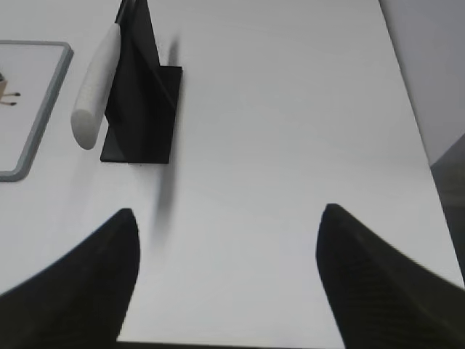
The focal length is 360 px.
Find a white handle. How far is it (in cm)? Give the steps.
Location: (98, 81)
Edges: (83, 81), (110, 89)
Apparent size = √((110 - 83)² + (89 - 81)²) = 28 px
True size ≈ 2.3 cm
Depth = focal length × true size / apparent size = 360 × 2.3 / 28 = 29.6 cm
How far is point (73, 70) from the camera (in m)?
0.499
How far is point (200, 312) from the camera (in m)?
0.340
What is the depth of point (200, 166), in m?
0.423
